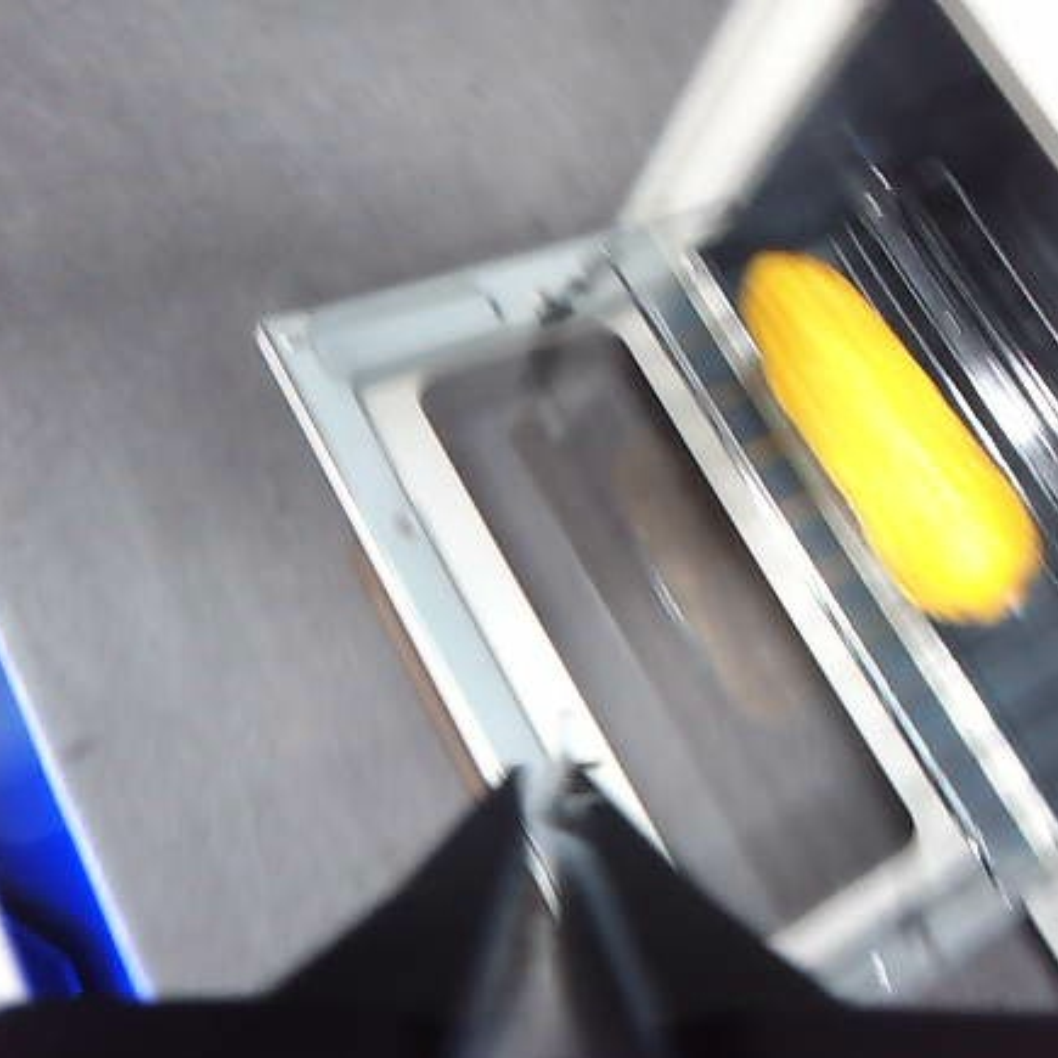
Give me a length estimate for the corn.
Answer:
0.140 m
How wide is the corn, for grasping purposes?
Answer:
0.041 m
Quick one: depth of the corn?
Answer:
0.331 m
